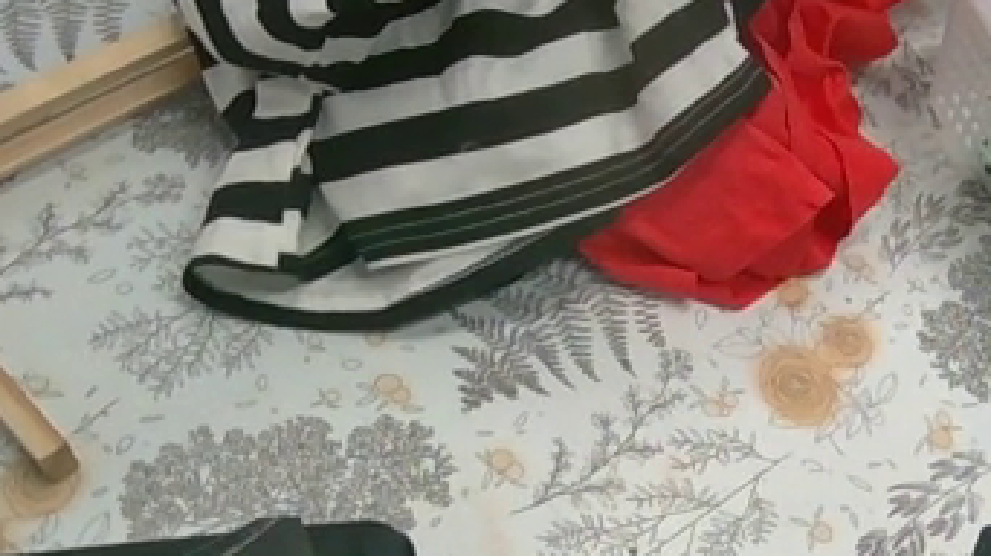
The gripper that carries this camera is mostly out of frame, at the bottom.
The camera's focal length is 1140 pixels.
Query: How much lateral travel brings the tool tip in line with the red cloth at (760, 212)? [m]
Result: right by 0.052 m
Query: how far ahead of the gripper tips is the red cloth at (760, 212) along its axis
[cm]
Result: about 33.5 cm
